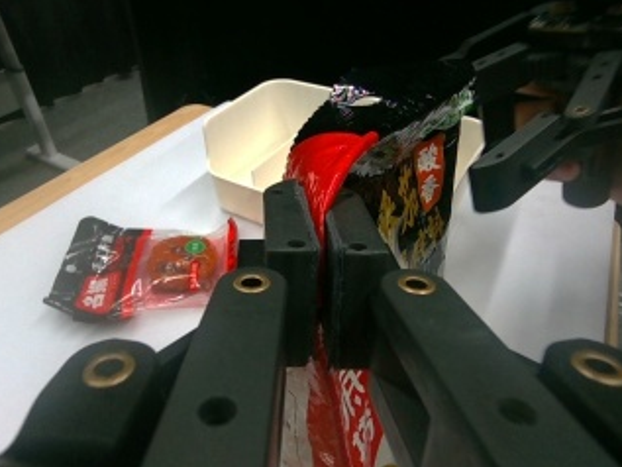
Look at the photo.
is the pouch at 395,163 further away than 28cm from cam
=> No.
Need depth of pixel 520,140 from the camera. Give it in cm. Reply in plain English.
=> Around 16.4cm.
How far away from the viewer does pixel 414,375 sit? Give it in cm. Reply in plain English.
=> Maybe 6.3cm.
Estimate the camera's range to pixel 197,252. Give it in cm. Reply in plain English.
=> 35.5cm or so.
